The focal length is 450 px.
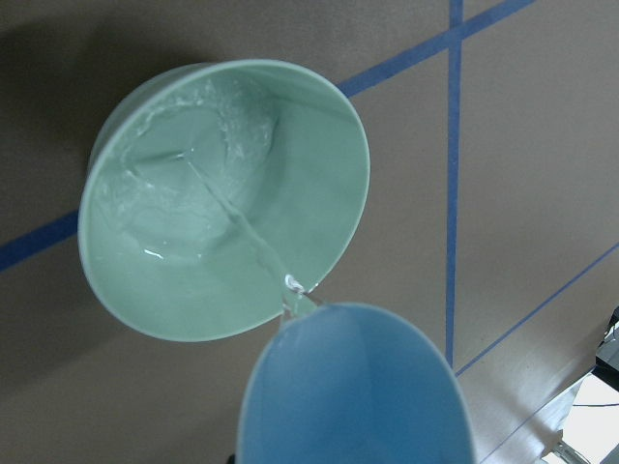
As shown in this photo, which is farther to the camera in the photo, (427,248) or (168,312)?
(427,248)

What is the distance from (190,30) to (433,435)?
17.8cm

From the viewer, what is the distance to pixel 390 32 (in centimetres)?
22.0

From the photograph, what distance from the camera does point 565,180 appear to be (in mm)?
407

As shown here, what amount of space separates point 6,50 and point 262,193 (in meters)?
0.113

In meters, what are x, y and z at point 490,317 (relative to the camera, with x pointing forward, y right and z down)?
(0.471, 0.191, 0.092)

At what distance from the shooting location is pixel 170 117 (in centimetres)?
17.6

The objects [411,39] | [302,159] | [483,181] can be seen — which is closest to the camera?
[302,159]

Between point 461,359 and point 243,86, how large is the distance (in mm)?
409

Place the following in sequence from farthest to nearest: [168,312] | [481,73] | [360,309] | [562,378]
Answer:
[562,378], [481,73], [168,312], [360,309]

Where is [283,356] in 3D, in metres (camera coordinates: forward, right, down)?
(0.146, -0.008, 0.041)

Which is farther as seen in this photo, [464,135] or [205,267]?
[464,135]

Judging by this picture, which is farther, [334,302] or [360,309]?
[334,302]

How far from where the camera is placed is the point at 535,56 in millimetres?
293

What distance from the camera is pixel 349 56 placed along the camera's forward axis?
214 mm

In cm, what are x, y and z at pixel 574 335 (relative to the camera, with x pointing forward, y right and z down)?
(69.4, 41.3, 16.5)

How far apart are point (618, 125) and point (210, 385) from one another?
0.420 metres

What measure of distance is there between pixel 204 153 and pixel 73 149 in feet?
0.165

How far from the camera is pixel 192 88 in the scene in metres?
0.173

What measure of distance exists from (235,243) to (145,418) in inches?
4.89

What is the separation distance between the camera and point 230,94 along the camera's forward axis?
0.184m

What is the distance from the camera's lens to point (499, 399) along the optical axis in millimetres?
642

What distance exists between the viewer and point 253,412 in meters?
0.139
